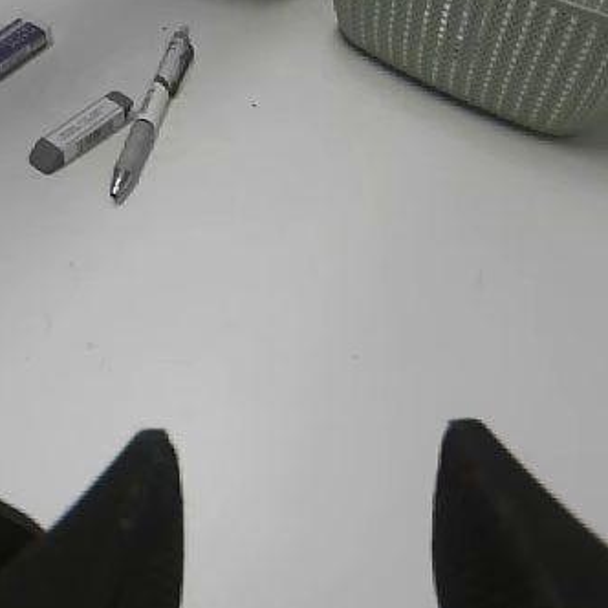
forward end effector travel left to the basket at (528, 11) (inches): 15
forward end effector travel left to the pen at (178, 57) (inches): 17
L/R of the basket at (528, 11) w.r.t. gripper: right
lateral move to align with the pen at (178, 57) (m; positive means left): +0.07
